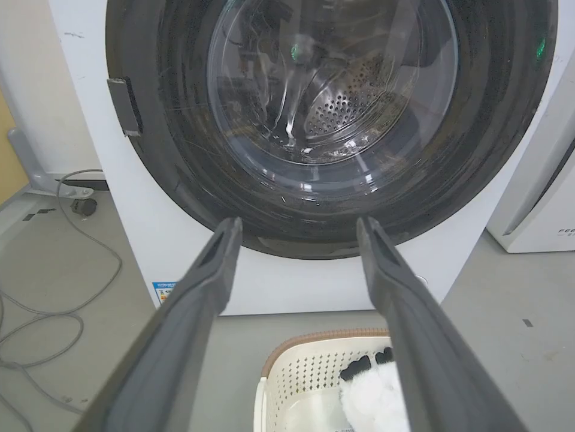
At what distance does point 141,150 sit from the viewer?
357 mm

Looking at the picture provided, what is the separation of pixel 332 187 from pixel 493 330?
525 mm

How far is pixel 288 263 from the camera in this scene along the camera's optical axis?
1.733ft

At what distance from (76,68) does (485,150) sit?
1.635 feet

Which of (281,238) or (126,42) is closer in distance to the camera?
(126,42)

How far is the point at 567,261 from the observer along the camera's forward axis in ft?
2.570

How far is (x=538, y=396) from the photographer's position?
20.27 inches

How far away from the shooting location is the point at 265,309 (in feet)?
2.005

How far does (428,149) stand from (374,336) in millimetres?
298

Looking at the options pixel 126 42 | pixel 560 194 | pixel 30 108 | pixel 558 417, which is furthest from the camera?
pixel 30 108

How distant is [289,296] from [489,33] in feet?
1.682

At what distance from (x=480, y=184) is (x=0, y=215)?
119.3 centimetres

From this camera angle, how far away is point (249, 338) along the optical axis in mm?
612

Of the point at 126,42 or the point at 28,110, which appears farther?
the point at 28,110

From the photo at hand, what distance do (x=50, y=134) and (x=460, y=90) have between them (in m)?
1.098

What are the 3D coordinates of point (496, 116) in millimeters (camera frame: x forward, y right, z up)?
(336, 255, 122)

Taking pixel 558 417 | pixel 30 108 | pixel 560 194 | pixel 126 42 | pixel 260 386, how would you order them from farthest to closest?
pixel 30 108, pixel 560 194, pixel 558 417, pixel 260 386, pixel 126 42

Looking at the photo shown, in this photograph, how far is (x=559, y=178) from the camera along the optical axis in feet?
2.093

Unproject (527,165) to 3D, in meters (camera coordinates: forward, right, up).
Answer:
(0.712, 0.626, 0.132)

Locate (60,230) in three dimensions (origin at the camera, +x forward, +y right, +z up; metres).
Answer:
(0.882, -0.669, -0.041)

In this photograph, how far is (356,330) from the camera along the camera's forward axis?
0.466 meters

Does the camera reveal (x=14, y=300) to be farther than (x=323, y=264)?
Yes

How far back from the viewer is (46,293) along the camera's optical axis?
70.2 centimetres
